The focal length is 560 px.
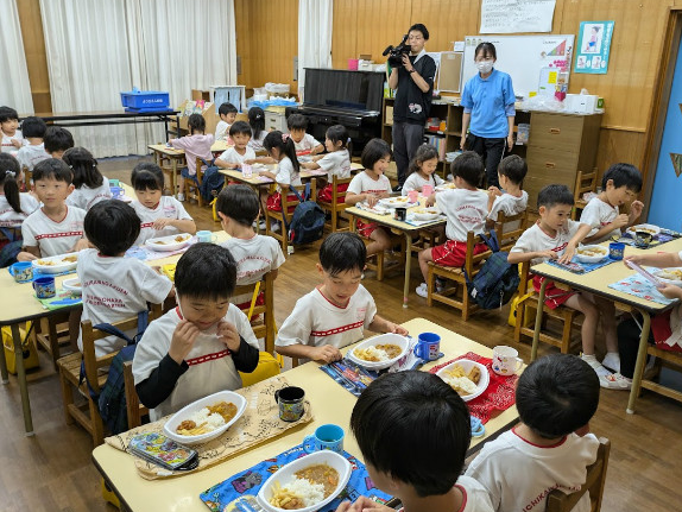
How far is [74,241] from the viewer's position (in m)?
3.34

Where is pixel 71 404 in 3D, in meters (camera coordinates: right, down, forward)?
(-1.36, 0.75, 2.82)

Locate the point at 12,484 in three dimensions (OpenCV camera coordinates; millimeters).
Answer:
(-1426, 989, 2428)

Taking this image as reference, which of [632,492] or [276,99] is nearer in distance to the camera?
[632,492]

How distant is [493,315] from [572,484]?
281cm

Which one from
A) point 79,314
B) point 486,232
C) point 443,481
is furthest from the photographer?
point 486,232

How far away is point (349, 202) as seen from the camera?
488cm

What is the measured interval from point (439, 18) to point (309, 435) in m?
7.27

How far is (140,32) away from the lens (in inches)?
382

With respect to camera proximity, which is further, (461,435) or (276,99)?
(276,99)

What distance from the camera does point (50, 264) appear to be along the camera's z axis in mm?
2930

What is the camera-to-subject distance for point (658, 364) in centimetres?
332

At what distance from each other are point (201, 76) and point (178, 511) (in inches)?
408

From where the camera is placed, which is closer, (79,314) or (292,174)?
(79,314)

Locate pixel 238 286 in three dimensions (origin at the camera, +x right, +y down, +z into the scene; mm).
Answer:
(-482, 144, 2605)

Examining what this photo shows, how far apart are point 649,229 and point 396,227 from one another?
67.3 inches

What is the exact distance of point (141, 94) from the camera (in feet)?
28.0

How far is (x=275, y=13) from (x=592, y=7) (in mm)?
6209

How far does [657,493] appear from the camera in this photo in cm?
244

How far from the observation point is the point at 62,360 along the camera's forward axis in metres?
2.74

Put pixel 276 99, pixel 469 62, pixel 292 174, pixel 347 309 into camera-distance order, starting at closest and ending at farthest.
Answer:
pixel 347 309
pixel 292 174
pixel 469 62
pixel 276 99

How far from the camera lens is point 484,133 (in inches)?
251

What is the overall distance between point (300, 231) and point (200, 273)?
3.49m
